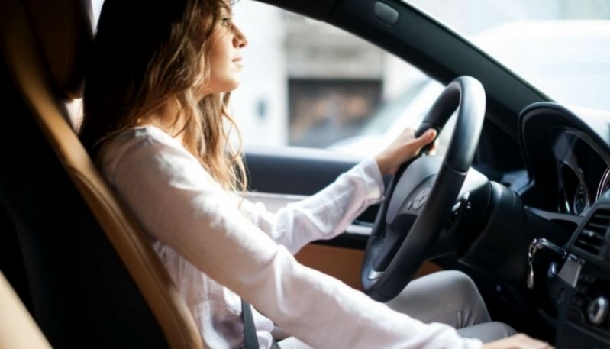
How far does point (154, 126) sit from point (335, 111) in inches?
383

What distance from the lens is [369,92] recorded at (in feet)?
35.8

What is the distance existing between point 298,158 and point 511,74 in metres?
0.65

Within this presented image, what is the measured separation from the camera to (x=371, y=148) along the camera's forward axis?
8.70 feet

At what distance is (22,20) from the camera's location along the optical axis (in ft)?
3.72

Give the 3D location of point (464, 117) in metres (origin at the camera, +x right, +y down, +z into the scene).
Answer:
(0.25, -0.09, 1.25)

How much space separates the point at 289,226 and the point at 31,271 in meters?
0.57

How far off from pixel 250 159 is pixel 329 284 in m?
1.05

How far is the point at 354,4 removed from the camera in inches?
61.7

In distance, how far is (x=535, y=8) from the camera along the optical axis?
9.73 ft

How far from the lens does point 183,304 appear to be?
109 centimetres

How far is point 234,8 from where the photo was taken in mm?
1410

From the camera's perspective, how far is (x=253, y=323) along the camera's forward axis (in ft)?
4.06

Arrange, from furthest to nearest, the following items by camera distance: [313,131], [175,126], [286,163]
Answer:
[313,131] > [286,163] > [175,126]

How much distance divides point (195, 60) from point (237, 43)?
0.14m

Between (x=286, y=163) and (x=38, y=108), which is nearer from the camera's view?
(x=38, y=108)

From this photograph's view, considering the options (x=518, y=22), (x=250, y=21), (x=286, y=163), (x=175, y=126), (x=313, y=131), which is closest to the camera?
(x=175, y=126)

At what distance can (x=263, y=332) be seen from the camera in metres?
1.28

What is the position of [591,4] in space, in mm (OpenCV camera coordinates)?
(899, -535, 2543)

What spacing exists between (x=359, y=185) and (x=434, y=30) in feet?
1.12

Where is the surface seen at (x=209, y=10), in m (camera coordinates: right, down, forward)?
(-0.14, -0.25, 1.22)

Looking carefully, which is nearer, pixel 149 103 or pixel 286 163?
pixel 149 103
